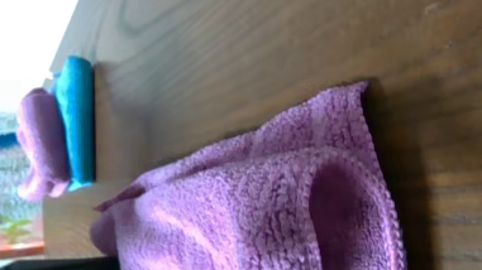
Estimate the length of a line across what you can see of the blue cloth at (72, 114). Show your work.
Actual span ~ 14.7 cm
Edges: (71, 56), (75, 188)
Span in the image = sqrt((75 - 71)**2 + (188 - 56)**2) = 132 px
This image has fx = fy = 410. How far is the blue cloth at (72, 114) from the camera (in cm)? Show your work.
Depth = focal length * actual span / span in the image = 410 * 14.7 / 132 = 45.7 cm
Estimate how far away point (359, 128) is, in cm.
12.8
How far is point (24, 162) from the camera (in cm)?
113.7
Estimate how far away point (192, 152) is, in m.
0.242
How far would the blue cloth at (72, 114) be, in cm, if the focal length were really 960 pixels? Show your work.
Depth = focal length * actual span / span in the image = 960 * 14.7 / 132 = 106.9 cm
